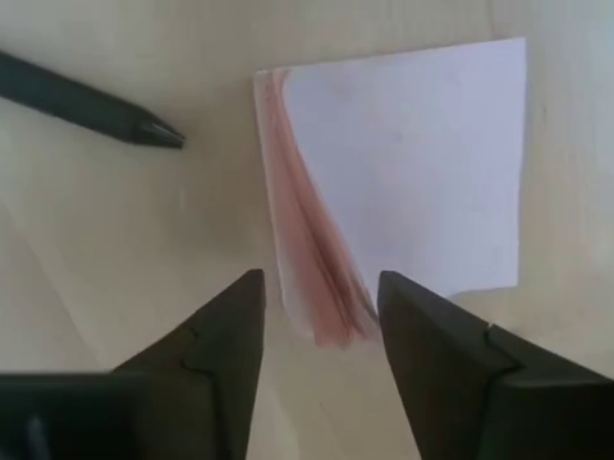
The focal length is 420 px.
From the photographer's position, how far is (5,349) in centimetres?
10.9

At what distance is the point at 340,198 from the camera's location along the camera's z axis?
12.0 centimetres

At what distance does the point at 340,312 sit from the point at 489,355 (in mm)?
63

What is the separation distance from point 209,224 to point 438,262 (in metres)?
0.07

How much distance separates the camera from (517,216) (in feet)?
0.46

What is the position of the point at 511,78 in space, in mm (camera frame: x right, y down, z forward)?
(58, -43, 123)

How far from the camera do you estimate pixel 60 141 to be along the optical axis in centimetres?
9.7

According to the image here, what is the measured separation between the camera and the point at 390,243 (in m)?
0.13

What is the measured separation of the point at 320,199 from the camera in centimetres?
11.9

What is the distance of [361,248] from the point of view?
0.13 m

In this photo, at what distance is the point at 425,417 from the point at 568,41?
0.11 m

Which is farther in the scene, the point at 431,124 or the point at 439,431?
the point at 431,124

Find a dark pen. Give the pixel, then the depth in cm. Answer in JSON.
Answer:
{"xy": [10, 82], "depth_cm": 8.8}

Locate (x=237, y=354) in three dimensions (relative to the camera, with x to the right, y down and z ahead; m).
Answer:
(-0.014, 0.024, 0.081)

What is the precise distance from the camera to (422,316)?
3.30 inches

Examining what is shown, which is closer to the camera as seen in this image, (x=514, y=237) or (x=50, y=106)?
(x=50, y=106)

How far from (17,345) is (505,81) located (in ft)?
0.51

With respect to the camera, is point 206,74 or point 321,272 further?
point 321,272
